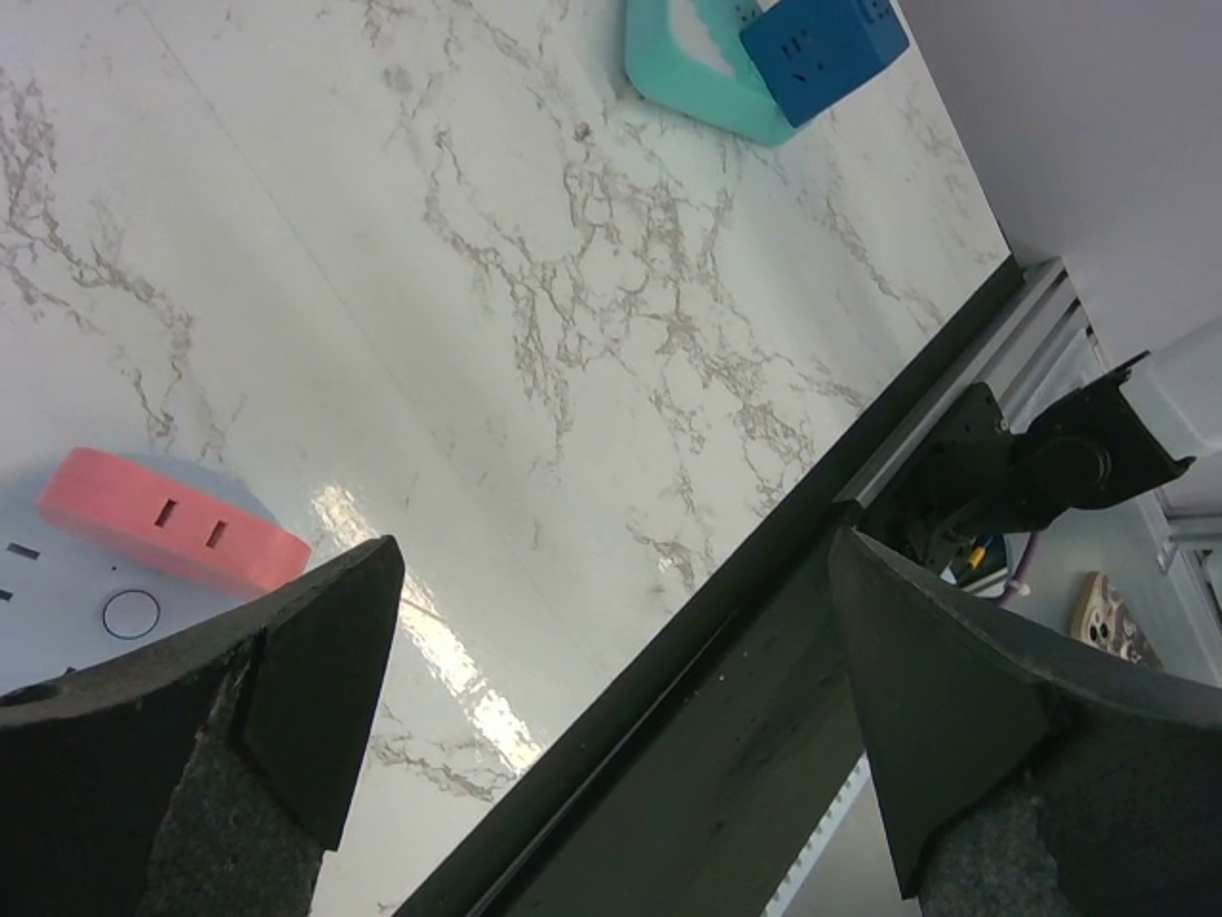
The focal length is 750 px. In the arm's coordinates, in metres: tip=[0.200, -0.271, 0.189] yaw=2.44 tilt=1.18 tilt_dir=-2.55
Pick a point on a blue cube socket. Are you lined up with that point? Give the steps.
Blue cube socket: pixel (816, 48)
Going straight down, the gripper lands at: (372, 590)
Gap right in the picture ≈ 0.188 m
Gap up in the picture ≈ 0.279 m
Picture right, in the arm's axes = (cos(yaw), sin(yaw)) = (cos(2.44), sin(2.44)) = (-0.764, 0.645)
Picture up, in the arm's axes = (-sin(yaw), cos(yaw)) = (-0.645, -0.764)
Move = gap right · picture right + gap up · picture up = 0.188 · (-0.764, 0.645) + 0.279 · (-0.645, -0.764) = (-0.324, -0.092) m
New position = tip + move = (0.200, -0.271) + (-0.324, -0.092) = (-0.124, -0.363) m
Length of the move = √((-0.324)² + (-0.092)²) = 0.337 m
Lined up (within 0.02 m)? 0.337 ≥ 0.02, so no
